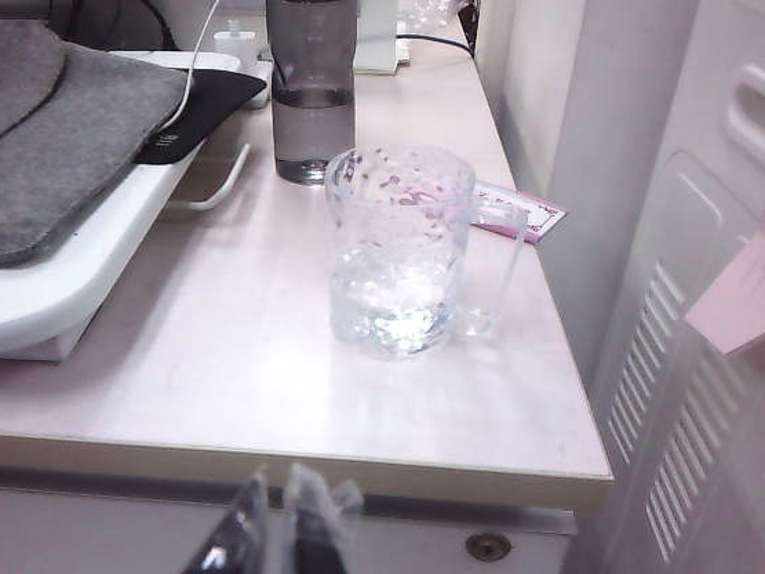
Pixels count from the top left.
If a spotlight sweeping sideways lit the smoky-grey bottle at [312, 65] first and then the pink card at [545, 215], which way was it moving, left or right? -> Right
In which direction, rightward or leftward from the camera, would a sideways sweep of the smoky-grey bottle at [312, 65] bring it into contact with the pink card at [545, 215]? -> Rightward
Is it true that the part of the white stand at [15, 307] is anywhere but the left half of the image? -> No
